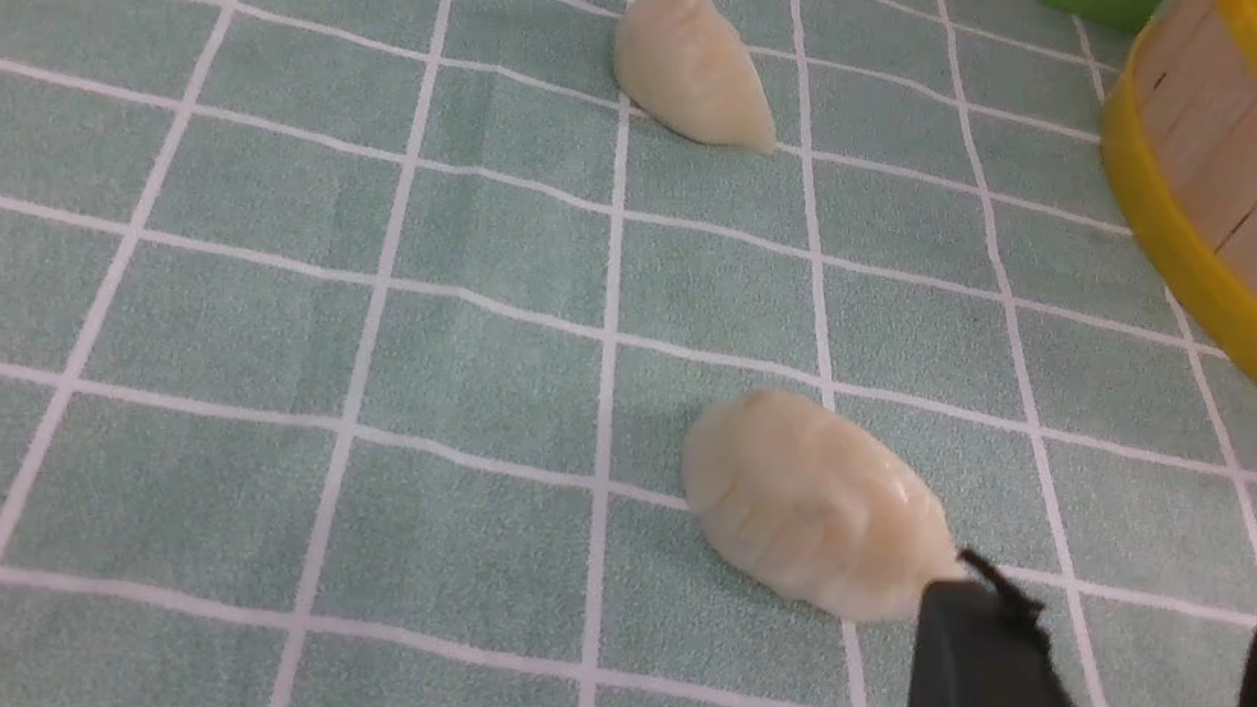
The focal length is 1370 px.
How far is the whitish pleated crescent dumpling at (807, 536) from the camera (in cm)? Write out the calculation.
Real size ~ 3.6 cm
Endpoints: (774, 592), (868, 434)
Size in pixels = sqrt((868 - 774)**2 + (592 - 434)**2) = 184 px
Distance from the camera = focal length * real size / size in pixels = 1370 * 3.6 / 184 = 26.8 cm
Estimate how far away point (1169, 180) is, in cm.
35.2
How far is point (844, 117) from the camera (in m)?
0.364
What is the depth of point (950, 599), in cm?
11.0
